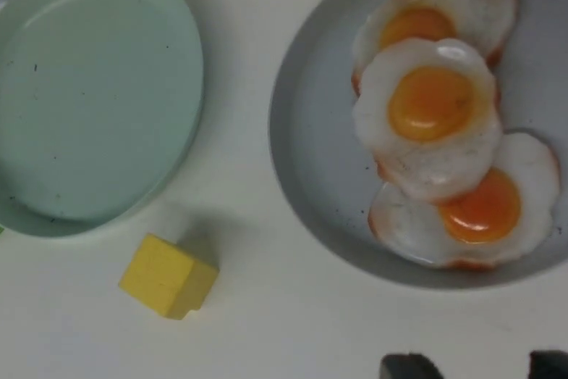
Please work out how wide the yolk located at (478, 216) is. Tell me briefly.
Probably around 2.6 centimetres.
